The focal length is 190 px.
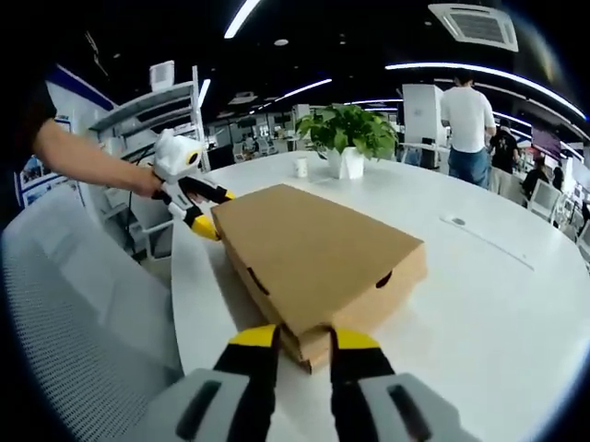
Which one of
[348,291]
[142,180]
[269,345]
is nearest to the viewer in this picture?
[269,345]

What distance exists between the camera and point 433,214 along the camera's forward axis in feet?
1.374

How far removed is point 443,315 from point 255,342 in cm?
22.9

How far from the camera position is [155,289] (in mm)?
237

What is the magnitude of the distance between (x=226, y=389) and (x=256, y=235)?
0.168 m

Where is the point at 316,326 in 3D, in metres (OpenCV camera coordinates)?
(0.008, 0.052, 0.106)

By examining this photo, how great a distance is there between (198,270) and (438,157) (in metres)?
5.085

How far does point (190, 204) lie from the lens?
0.263 metres

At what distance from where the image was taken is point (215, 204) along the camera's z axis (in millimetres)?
621

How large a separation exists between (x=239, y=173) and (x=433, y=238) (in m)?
1.069

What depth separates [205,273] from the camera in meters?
0.307

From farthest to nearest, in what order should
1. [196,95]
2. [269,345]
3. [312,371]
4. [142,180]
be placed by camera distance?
[196,95] > [142,180] > [312,371] > [269,345]

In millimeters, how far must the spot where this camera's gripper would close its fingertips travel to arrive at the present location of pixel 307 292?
20

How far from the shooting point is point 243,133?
579.9 centimetres

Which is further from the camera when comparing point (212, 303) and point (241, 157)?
point (241, 157)

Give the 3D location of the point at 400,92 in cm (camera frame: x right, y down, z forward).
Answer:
(287.8, -429.5, 399.1)

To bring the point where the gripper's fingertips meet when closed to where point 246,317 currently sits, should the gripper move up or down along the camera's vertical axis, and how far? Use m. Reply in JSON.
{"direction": "down", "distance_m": 0.045}

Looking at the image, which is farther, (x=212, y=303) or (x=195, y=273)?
(x=195, y=273)

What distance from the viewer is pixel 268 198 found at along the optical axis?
294mm

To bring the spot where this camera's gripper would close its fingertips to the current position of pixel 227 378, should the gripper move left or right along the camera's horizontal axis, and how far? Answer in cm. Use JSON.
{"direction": "left", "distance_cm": 4.0}

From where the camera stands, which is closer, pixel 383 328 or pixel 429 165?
pixel 383 328

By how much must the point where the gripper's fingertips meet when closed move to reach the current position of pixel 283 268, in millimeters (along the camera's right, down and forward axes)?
(-27, -31, 26)

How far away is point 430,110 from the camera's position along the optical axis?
134.90 inches

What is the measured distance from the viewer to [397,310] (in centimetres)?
20.7

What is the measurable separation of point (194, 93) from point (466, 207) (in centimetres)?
241.5

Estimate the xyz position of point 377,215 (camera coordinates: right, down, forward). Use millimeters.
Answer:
(174, -51, 429)
